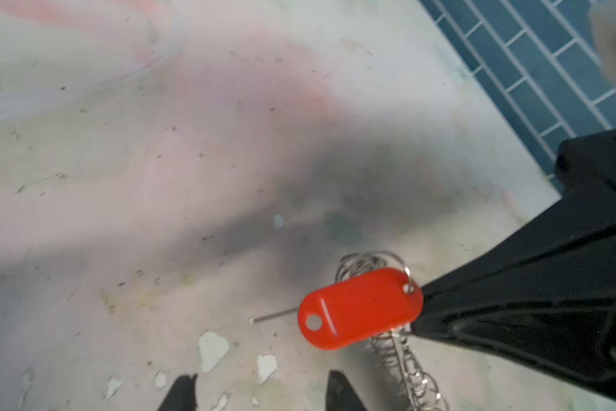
[request] State whether the small orange-red plastic key tag appears left or right of the gripper.
[reply] right
[request] In the approach direction, what's the distance between the fingertips and the small orange-red plastic key tag, in centimeters?
[reply] 3.2 centimeters
